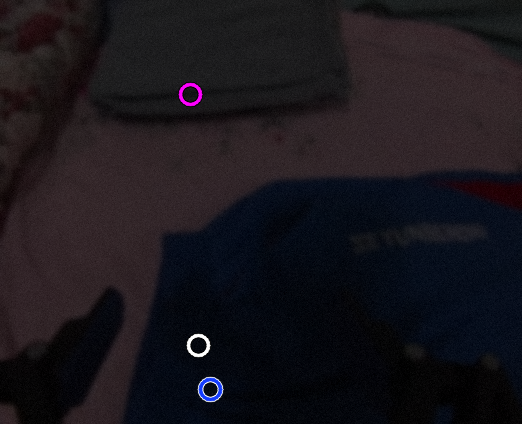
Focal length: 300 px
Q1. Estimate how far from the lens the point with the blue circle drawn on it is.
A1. approx. 149 mm

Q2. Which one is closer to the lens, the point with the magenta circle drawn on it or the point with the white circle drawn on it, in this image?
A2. the point with the white circle drawn on it

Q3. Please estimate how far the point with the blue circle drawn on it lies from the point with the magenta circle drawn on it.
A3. approx. 233 mm

